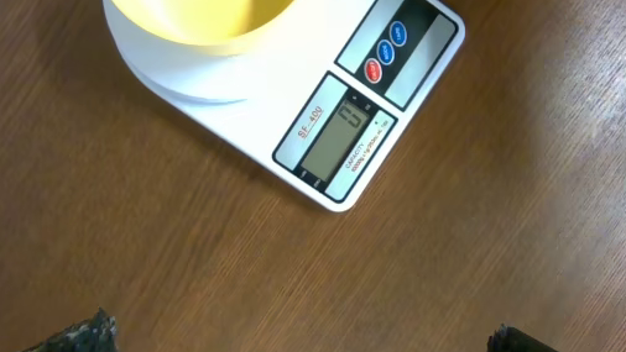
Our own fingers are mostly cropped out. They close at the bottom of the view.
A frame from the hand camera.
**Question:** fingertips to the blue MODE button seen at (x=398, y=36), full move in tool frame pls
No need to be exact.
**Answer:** 6 centimetres right, 6 centimetres up, 21 centimetres forward

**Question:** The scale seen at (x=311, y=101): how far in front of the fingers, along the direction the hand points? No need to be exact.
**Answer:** 19 centimetres

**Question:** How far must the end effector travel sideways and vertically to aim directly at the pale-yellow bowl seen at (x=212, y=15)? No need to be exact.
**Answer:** 6 centimetres left, 7 centimetres up

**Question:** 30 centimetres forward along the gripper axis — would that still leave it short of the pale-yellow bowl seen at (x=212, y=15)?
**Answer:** no

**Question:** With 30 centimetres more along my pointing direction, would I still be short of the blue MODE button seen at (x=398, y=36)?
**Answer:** no

